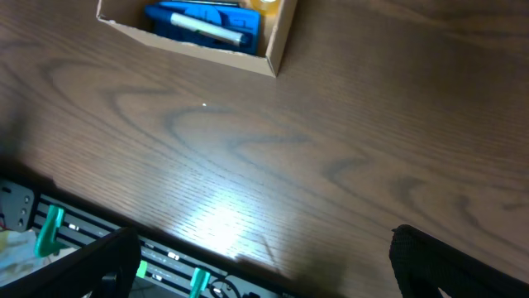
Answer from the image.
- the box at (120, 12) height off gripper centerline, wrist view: Up 3.4 inches
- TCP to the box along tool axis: 10.6 inches
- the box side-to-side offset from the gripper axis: Left 6.5 inches
